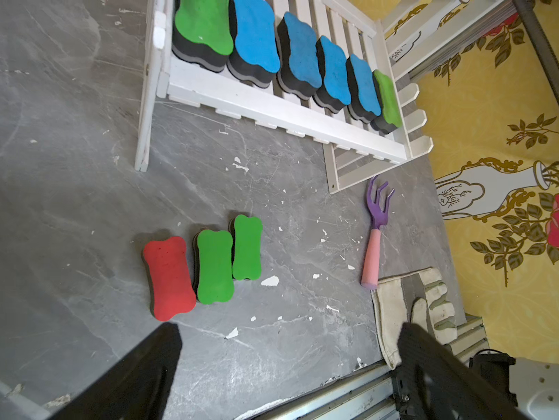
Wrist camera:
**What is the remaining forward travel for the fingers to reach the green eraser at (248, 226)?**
around 18.2 centimeters

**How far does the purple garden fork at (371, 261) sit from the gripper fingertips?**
around 34.2 centimeters

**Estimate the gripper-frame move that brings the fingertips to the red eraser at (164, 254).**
left: 11.8 centimeters, down: 5.6 centimeters, forward: 12.0 centimeters

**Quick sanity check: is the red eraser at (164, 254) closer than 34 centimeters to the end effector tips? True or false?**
true

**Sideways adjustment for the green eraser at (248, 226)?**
left: 4.6 centimeters

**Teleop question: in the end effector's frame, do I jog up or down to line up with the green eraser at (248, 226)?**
down

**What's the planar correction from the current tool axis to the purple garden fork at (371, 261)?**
right: 14.8 centimeters, down: 17.5 centimeters

